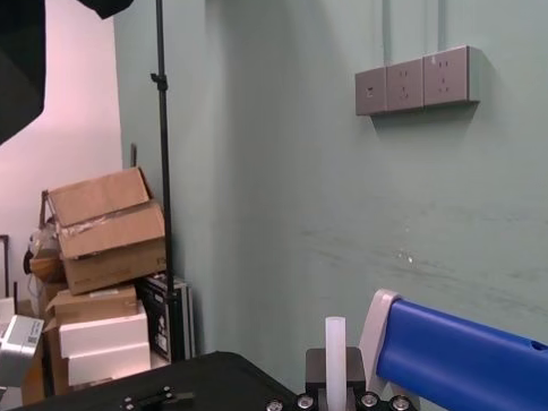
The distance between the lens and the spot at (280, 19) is 114 centimeters.
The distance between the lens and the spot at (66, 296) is 177 centimeters.
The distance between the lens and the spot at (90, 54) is 240 centimeters.
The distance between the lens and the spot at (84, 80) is 240 centimeters.
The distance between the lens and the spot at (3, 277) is 235 centimeters.
